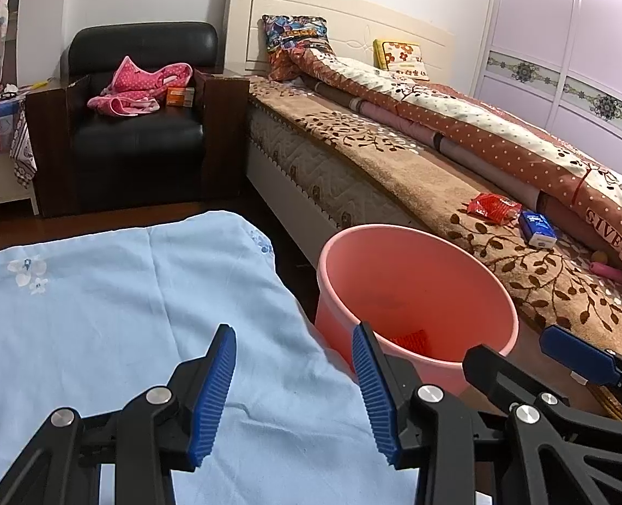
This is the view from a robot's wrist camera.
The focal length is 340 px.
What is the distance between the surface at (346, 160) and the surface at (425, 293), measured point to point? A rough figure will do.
44 cm.
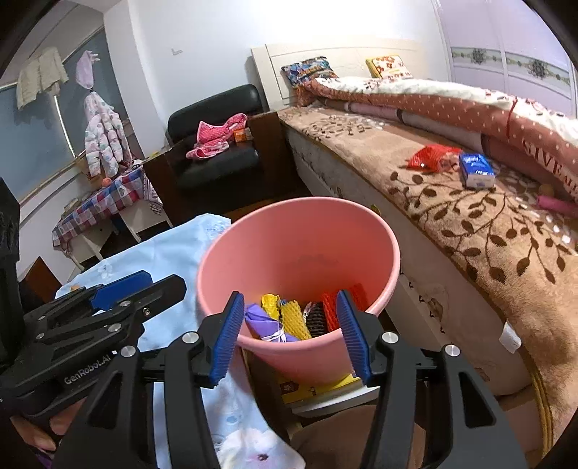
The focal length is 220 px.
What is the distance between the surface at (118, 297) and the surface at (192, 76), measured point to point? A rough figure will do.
207 cm.
